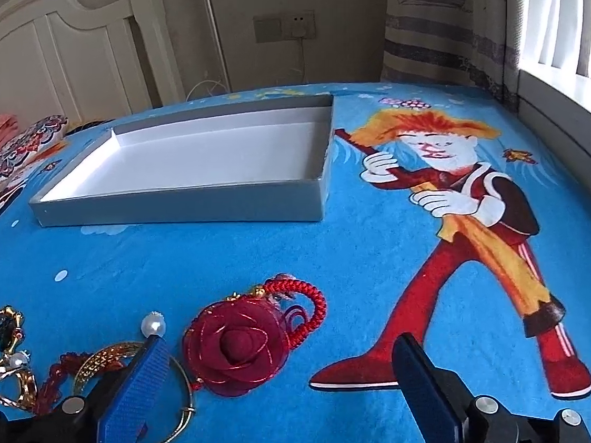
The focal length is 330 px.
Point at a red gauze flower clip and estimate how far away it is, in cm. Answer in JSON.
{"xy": [242, 338], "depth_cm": 13.0}
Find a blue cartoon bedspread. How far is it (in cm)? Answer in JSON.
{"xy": [531, 300], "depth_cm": 14.2}
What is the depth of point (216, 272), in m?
0.20
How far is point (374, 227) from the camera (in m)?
0.20
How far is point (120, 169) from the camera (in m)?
0.33
